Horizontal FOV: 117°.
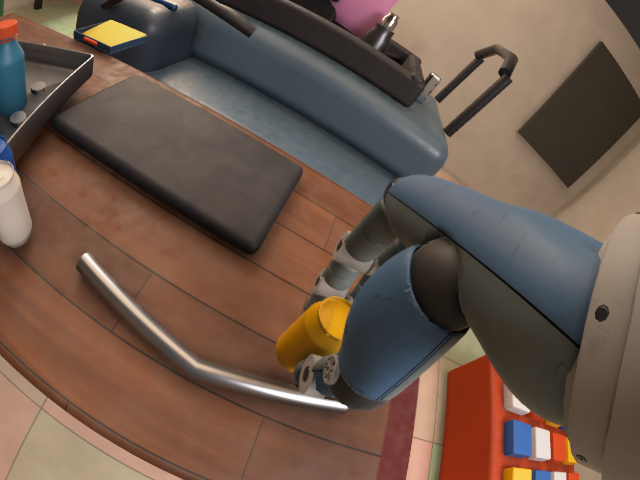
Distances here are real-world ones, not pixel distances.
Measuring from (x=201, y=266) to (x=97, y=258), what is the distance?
0.386ft

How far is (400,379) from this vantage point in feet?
0.416

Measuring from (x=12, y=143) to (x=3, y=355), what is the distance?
23.1 cm

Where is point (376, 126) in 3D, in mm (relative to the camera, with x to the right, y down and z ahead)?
(258, -519, 1359)

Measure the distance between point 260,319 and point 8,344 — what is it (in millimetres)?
268

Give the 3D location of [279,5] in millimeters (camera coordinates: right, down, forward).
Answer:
(-188, -1086, 1167)

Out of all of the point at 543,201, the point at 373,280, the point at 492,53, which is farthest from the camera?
the point at 543,201

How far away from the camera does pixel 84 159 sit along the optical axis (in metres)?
0.321

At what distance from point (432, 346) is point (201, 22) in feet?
5.363

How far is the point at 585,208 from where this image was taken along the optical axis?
2669mm

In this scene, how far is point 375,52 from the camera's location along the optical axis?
1239 millimetres

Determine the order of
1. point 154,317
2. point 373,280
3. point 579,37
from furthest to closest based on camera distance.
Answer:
point 579,37
point 154,317
point 373,280

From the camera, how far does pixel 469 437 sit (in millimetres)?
1093

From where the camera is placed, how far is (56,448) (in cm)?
55.4

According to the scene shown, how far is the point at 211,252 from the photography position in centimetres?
34.8

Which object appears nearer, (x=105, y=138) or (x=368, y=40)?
(x=105, y=138)

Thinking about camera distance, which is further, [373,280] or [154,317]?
[154,317]

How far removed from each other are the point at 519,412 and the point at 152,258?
156.2cm

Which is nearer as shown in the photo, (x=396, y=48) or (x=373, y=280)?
(x=373, y=280)

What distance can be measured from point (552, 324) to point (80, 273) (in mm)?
340

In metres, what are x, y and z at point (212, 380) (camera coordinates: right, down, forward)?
(-0.095, 0.124, 0.247)

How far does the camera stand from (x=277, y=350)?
267 millimetres

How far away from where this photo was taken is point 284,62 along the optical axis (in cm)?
125.5
